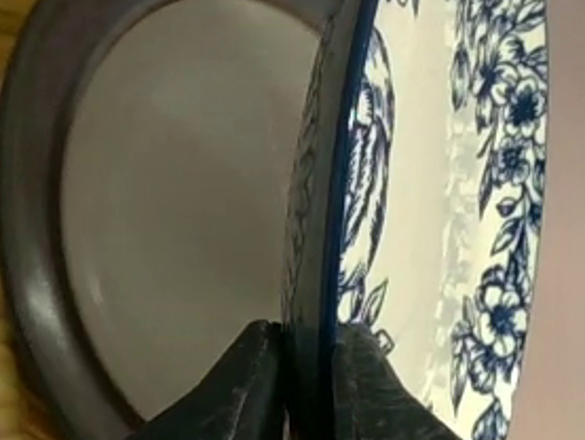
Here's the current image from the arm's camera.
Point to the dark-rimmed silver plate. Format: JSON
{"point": [167, 151]}

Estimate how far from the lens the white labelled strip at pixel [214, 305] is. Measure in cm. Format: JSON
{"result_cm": null}

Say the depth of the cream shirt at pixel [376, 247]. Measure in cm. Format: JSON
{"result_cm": null}

